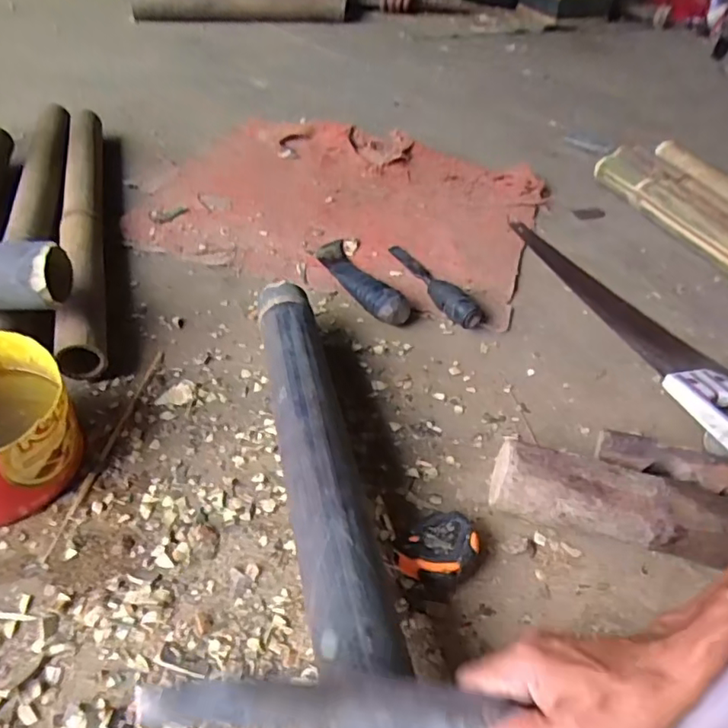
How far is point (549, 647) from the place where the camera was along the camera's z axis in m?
0.32

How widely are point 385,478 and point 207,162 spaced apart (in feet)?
2.35

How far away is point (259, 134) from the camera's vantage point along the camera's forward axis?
3.659ft

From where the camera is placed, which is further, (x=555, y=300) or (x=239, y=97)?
(x=239, y=97)

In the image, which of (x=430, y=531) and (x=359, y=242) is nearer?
(x=430, y=531)

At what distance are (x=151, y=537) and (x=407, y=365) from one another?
13.09 inches

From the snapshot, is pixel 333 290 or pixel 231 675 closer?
pixel 231 675

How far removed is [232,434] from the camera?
1.980 ft

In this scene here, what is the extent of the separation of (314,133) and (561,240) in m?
0.51

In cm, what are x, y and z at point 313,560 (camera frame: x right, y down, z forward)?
(-3.7, 14.2, 42.0)

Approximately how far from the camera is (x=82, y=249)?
0.73m

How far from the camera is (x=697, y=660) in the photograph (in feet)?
0.98

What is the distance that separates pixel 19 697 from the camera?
41.3cm

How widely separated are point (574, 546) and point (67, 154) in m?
0.92

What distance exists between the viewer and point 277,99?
132.0cm

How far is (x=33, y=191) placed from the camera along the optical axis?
2.616 ft

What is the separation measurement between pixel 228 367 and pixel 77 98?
843 mm

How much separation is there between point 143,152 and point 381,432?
74.0 centimetres

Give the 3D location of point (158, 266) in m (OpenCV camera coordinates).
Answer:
(-0.283, -0.135, 0.801)

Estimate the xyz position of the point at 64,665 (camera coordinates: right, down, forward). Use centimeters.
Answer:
(-22.4, 22.6, 43.5)

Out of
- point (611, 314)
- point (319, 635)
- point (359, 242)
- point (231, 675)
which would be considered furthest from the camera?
point (359, 242)

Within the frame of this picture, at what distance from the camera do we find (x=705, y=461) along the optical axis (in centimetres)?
54.8

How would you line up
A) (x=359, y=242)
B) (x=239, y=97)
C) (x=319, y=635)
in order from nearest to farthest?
(x=319, y=635) < (x=359, y=242) < (x=239, y=97)
